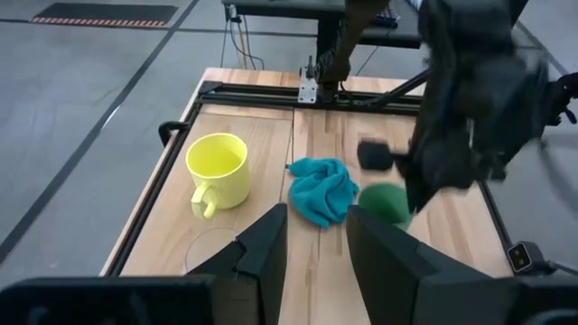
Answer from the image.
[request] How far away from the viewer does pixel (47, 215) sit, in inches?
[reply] about 61.0 inches
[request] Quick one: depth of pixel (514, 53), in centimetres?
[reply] about 29.3 centimetres
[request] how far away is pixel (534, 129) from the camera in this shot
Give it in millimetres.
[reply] about 272 millimetres
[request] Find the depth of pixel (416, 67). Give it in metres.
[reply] about 2.307 metres
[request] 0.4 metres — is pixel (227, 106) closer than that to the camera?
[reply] no
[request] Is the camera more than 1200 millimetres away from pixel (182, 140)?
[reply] no
